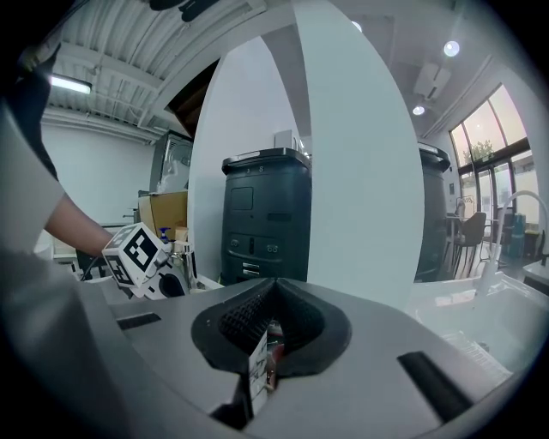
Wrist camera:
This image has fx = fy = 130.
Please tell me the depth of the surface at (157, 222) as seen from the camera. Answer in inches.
25.9

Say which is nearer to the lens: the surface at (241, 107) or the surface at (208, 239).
surface at (208, 239)

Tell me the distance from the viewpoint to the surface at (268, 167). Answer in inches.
25.1

